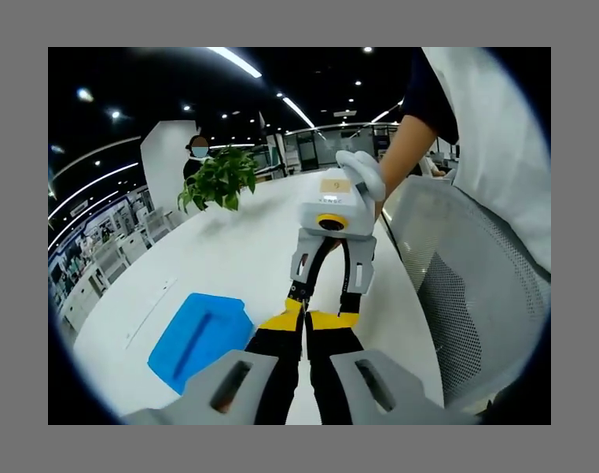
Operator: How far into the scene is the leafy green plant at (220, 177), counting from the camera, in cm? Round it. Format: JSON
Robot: {"answer_cm": 56}
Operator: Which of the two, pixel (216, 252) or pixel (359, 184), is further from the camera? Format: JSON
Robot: {"answer": "pixel (216, 252)"}
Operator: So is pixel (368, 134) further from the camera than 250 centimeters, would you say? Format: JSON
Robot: {"answer": true}
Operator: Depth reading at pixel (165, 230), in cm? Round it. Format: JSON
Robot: {"answer_cm": 211}
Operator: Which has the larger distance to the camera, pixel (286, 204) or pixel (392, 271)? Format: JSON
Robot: {"answer": "pixel (286, 204)"}
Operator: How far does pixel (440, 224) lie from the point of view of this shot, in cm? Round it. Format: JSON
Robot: {"answer_cm": 24}
